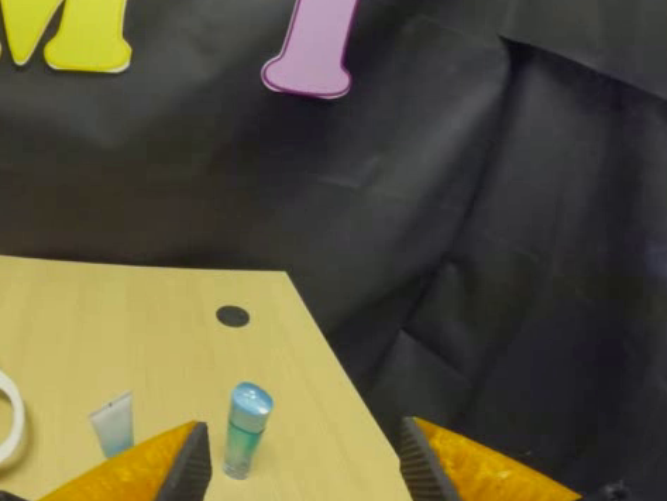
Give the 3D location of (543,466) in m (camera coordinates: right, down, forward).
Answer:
(0.459, 0.512, 0.816)

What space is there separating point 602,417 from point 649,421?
0.336ft

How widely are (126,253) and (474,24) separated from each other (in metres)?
0.83

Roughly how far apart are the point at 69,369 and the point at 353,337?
0.71 m

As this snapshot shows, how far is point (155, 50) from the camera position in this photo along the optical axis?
0.61m

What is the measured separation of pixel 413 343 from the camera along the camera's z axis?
3.652ft

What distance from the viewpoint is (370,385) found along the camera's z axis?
1220mm

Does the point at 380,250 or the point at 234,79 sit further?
the point at 380,250

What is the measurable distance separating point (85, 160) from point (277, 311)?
17.08 inches

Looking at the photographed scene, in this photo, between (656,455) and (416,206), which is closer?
(656,455)

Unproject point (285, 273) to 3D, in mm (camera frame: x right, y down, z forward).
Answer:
(-93, 49, 910)

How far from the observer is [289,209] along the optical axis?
2.809 ft

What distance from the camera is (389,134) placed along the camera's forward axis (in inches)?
33.69

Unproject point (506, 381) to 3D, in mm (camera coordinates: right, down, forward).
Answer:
(375, 312, 909)

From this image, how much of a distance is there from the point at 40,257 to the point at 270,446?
0.55 m

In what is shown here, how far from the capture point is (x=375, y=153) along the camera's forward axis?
0.86 m

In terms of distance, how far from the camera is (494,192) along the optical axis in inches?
36.90

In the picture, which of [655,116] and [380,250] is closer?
[655,116]

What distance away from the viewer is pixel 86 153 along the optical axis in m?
0.66

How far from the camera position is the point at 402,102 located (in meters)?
0.83

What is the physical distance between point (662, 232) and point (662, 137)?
18.6 centimetres
